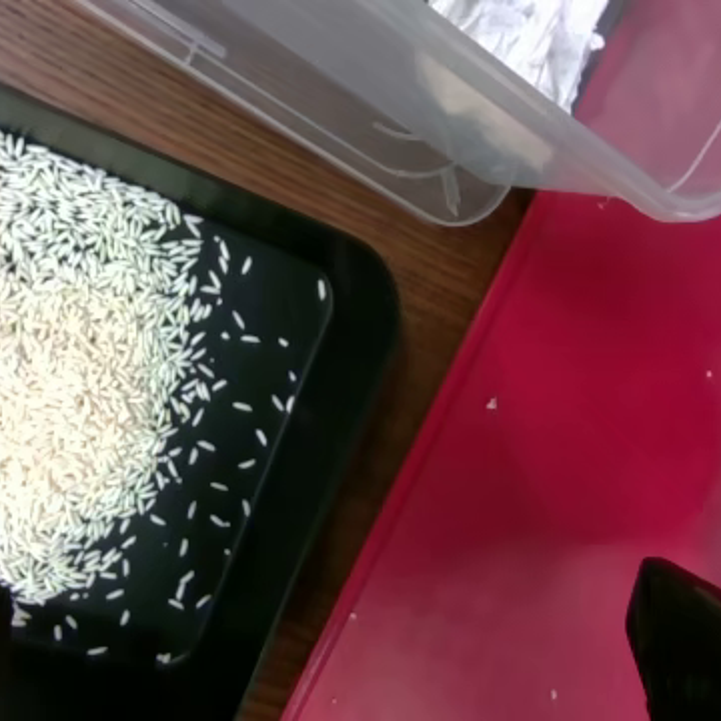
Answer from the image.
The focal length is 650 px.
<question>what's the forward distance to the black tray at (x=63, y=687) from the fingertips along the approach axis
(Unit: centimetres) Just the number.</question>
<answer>9</answer>
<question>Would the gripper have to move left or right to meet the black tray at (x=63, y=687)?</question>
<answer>left</answer>
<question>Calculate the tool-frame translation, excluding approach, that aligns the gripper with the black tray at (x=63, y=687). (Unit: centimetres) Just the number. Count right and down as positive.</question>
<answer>[-9, 14]</answer>
